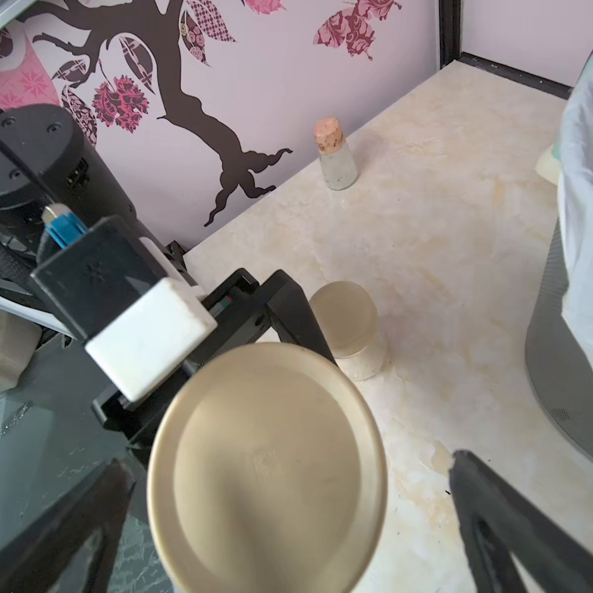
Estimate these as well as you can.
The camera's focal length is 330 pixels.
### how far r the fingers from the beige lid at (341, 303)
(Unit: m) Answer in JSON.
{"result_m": 0.29}

